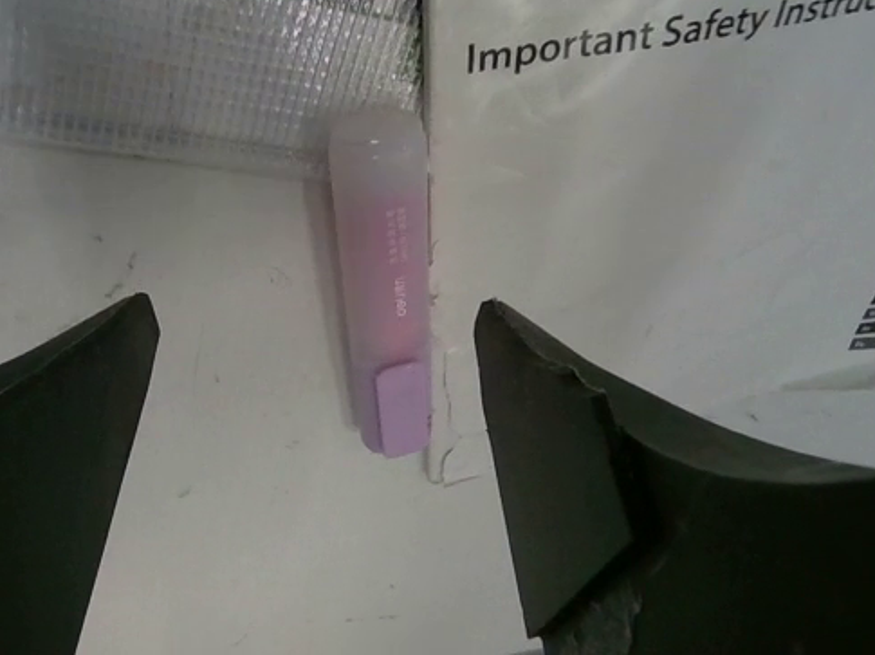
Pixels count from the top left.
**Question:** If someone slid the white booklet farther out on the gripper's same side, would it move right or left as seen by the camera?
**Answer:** right

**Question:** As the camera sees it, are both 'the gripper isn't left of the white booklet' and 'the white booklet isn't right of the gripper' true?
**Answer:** no

